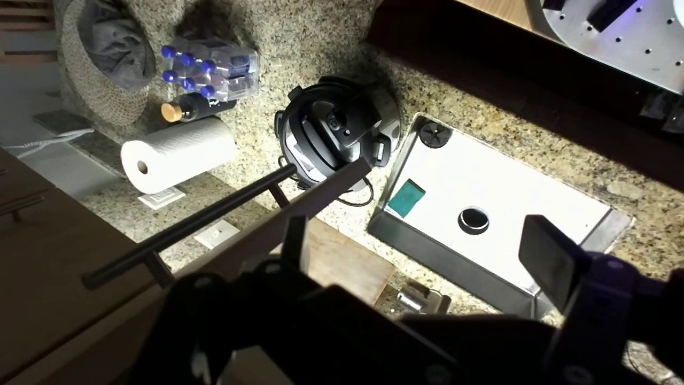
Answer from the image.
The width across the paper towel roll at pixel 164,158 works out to 16.0 cm.
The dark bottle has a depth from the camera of 107.0 cm.
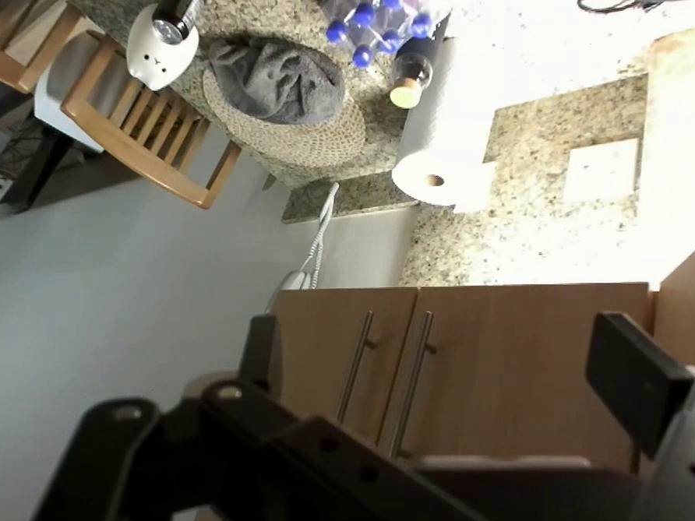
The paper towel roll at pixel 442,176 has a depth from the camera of 108.1 cm.
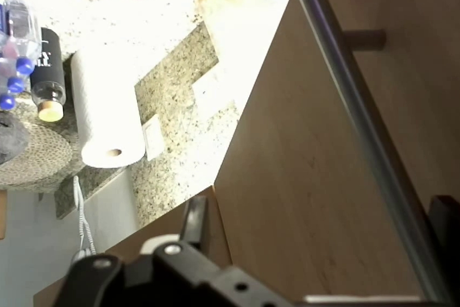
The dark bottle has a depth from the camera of 91.0 cm.
